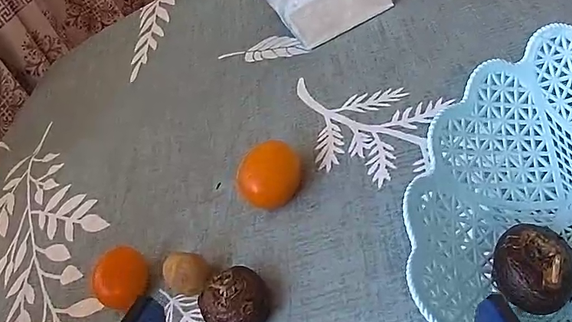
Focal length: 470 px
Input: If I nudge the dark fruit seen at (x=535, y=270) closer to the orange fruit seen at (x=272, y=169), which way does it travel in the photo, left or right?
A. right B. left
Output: B. left
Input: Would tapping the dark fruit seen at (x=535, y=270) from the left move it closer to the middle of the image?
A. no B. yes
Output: A. no
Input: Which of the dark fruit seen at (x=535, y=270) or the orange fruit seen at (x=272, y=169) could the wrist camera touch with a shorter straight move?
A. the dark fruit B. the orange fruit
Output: A. the dark fruit
